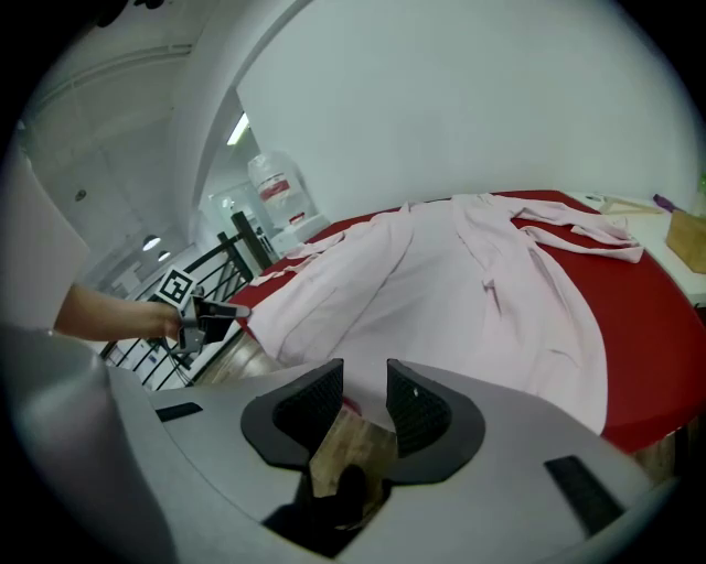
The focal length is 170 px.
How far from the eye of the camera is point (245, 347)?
4.946 feet

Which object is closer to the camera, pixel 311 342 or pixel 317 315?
pixel 311 342

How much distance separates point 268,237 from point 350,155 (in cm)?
389.2

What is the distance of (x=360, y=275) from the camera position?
0.330 metres

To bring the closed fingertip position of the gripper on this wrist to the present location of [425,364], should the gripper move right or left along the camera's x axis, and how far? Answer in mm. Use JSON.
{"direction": "right", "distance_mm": 69}

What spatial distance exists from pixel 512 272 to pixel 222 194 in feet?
16.087

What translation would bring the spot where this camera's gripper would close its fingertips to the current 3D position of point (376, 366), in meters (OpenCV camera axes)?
(0.024, 0.040, 0.060)

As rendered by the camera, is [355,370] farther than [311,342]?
No

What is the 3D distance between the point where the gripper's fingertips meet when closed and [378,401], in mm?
81

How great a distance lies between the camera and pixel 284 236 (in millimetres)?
891

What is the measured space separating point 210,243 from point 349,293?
4458 millimetres

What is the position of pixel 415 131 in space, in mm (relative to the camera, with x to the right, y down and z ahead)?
(227, -624, 539)

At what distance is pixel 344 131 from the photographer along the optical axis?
25.95 inches

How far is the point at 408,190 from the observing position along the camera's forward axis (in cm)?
71.7

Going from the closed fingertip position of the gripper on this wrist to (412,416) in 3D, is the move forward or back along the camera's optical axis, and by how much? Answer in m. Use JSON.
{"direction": "back", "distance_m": 0.033}

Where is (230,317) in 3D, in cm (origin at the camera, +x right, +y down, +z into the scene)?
(-27.1, 7.8, 28.8)

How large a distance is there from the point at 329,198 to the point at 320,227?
18.6 centimetres

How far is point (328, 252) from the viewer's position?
0.476m

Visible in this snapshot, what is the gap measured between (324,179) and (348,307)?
2.987ft

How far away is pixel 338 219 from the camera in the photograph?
101.6 cm

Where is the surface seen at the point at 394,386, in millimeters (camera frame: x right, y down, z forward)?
(21, 67, 94)

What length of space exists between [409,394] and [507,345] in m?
0.108

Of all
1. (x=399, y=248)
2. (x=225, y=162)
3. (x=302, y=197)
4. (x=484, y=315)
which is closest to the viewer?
(x=484, y=315)

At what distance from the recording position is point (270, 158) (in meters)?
0.734

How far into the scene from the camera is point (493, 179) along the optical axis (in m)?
0.504

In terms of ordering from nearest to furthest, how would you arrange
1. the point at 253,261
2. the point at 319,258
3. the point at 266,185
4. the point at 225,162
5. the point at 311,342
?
the point at 311,342 < the point at 319,258 < the point at 266,185 < the point at 253,261 < the point at 225,162

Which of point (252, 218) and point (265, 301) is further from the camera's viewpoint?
point (252, 218)
